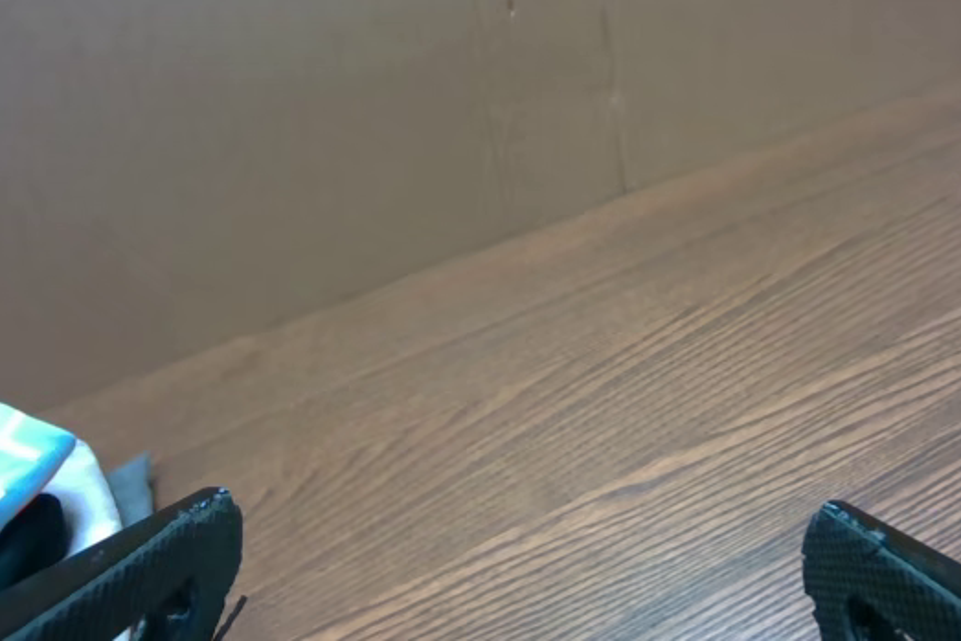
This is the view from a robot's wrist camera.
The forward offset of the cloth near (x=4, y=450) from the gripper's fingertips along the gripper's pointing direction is 14.9 cm.
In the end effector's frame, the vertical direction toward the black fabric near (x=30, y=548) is down.
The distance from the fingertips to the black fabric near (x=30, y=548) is 31.3 cm.
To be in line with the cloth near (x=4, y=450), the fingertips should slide 24.5 cm to the left.
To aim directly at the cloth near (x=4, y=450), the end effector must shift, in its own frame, down.
